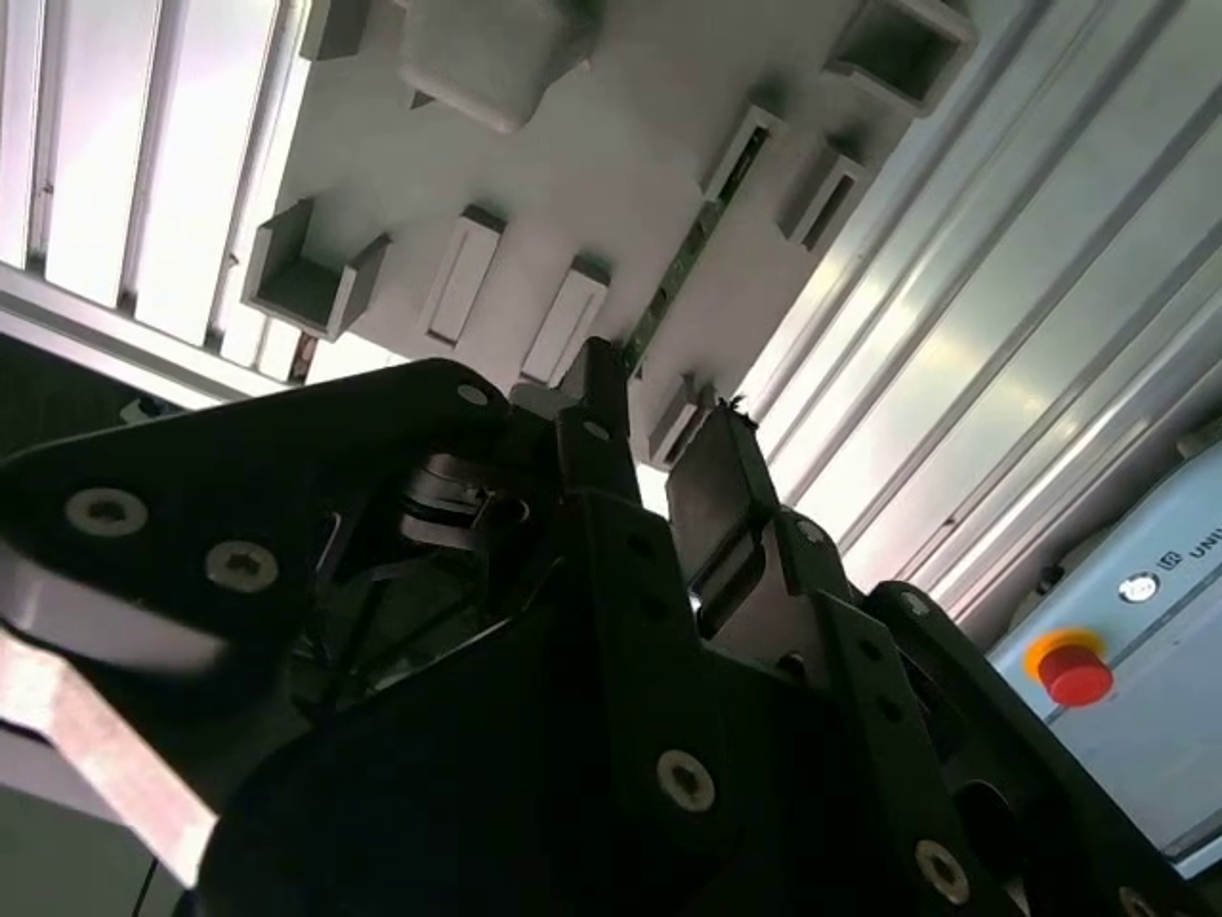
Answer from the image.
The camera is 306 millimeters above the table.
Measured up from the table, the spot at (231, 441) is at 237 millimeters.
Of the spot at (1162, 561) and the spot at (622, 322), the spot at (622, 322) is lower.
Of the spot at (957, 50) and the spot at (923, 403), the spot at (957, 50) is higher.
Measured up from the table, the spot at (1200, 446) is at 29 millimeters.
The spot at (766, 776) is 258 millimeters above the table.
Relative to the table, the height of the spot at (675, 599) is 242 millimeters.
